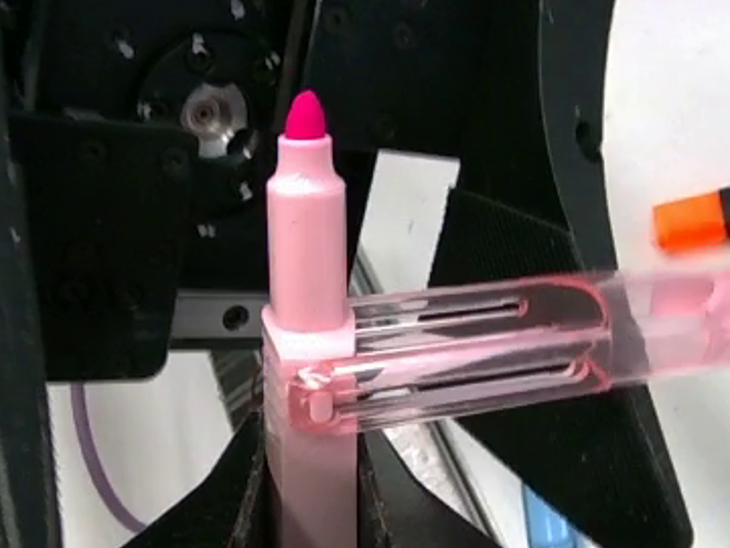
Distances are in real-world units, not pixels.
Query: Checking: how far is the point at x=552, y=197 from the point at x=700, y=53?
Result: They're about 36.8 cm apart.
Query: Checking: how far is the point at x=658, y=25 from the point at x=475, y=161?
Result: They're about 37.5 cm apart.
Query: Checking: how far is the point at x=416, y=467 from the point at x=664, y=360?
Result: They're about 32.7 cm apart.
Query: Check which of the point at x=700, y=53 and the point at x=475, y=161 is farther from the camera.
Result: It's the point at x=700, y=53.
